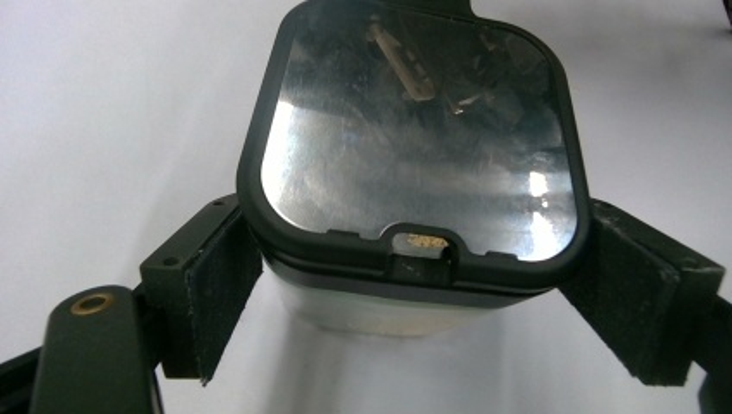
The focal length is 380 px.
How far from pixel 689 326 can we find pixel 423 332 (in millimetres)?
85

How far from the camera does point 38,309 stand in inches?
5.42

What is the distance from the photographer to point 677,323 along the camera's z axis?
0.066 meters

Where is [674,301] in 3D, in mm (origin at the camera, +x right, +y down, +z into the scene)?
(53, 16, 64)

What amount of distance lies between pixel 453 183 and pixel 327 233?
0.026m

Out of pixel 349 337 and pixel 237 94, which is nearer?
pixel 349 337

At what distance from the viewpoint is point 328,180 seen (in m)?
0.069

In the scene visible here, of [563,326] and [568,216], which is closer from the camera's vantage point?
[568,216]

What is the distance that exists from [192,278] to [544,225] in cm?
6.5

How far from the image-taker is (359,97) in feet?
0.254

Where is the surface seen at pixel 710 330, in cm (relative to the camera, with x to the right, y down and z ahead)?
(6.0, 2.1, 6.5)

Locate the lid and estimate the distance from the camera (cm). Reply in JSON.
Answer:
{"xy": [415, 145], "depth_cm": 7.4}

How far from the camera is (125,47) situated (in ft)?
0.628

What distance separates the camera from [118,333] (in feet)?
0.186

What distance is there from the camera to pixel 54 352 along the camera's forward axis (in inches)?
2.11

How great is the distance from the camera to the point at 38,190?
0.512 feet

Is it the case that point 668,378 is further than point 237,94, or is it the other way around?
point 237,94
